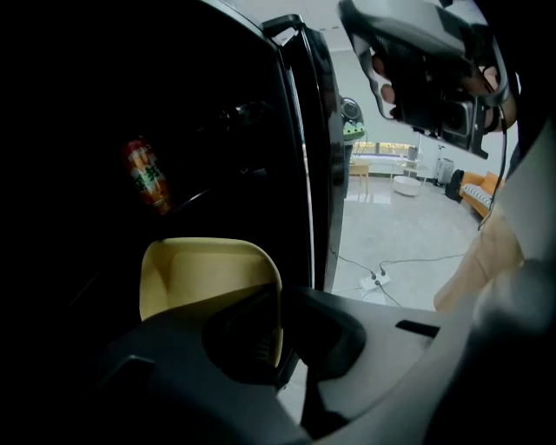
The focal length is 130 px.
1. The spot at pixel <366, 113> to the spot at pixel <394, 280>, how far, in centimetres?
338.9
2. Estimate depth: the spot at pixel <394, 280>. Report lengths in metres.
1.361
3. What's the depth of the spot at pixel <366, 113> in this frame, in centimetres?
214.5
